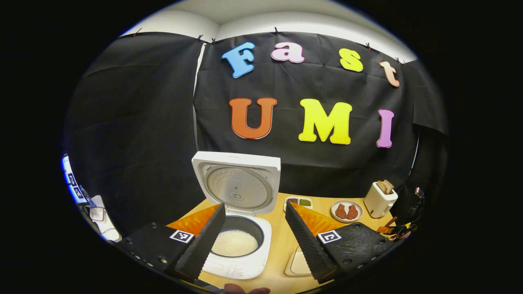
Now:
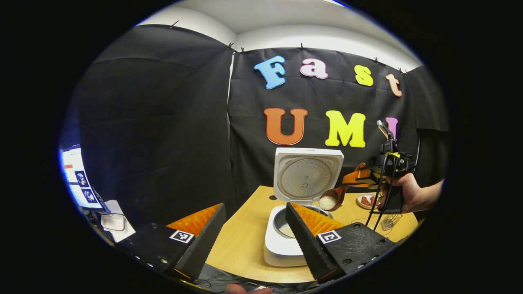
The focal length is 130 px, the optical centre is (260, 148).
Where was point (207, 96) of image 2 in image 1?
[170, 92]
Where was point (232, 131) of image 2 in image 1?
[198, 125]
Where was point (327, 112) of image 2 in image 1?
[302, 101]
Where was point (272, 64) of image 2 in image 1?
[240, 51]
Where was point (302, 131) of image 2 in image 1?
[271, 123]
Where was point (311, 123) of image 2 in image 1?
[282, 114]
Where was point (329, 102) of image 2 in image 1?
[306, 89]
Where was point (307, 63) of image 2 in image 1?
[280, 47]
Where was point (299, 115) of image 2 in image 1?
[267, 105]
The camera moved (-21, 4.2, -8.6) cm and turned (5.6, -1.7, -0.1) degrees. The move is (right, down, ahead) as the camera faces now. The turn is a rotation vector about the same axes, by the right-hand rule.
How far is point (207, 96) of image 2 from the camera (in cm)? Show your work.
In image 1: (170, 92)
Lens distortion: too large to triangulate
Depth by eye ≈ 76.5 cm
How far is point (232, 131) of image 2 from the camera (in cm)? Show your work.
In image 1: (198, 125)
Lens distortion: too large to triangulate
Depth by eye ≈ 99.4 cm
